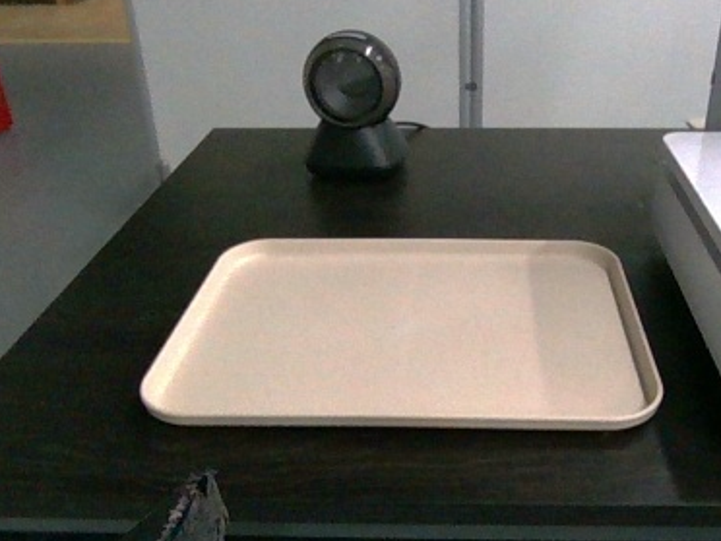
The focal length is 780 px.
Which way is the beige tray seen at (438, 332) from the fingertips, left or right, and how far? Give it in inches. About 1.0 in to the left.
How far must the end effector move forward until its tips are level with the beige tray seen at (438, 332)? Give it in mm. 363 mm.
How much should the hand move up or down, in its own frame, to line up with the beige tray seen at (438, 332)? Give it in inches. It's 8.1 in down.
